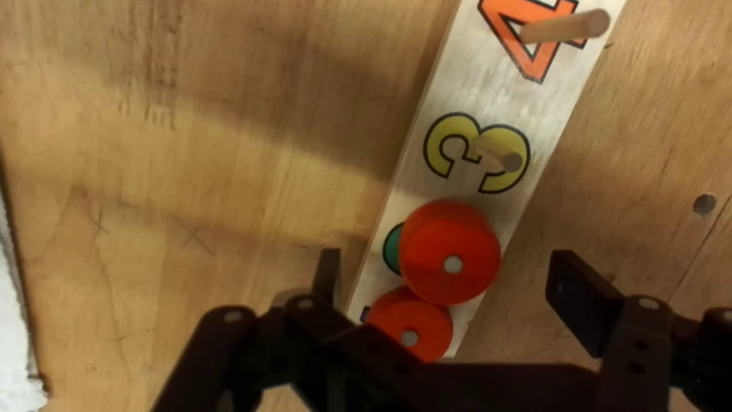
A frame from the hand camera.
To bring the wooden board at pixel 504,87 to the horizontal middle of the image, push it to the left.
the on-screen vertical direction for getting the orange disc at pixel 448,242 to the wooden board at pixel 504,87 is up
